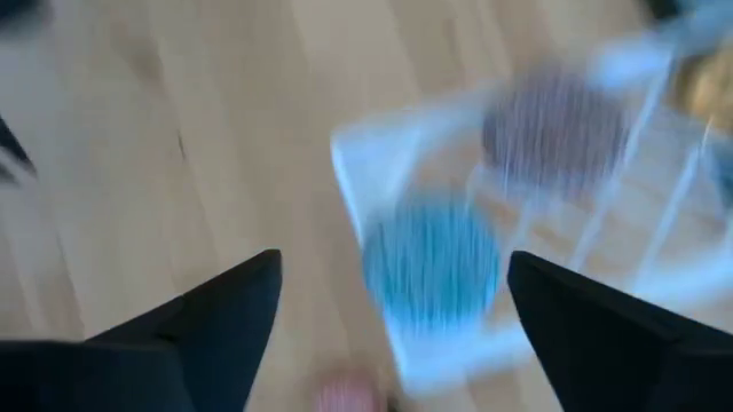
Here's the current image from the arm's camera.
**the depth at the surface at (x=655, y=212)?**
Approx. 14 in

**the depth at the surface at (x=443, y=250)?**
Approx. 7 in

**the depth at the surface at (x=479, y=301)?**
Approx. 7 in

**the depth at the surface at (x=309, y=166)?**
Approx. 14 in

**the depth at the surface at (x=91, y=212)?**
Approx. 14 in

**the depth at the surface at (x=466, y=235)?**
Approx. 7 in

